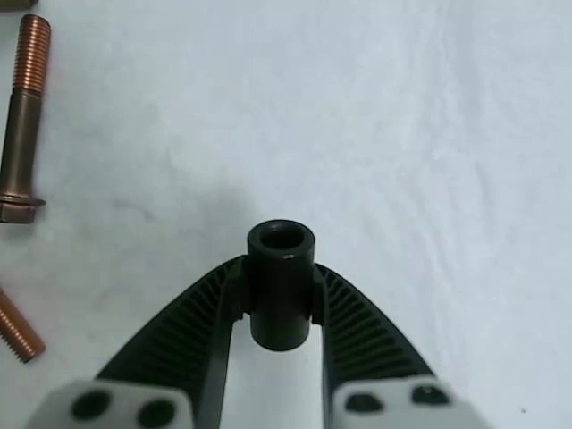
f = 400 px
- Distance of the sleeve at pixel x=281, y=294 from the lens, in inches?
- about 4.8 inches
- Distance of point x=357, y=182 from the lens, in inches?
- about 5.9 inches
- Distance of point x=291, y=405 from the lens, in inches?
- about 6.0 inches
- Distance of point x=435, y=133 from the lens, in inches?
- about 5.8 inches
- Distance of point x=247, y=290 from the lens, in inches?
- about 5.0 inches
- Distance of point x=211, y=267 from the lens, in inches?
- about 6.0 inches
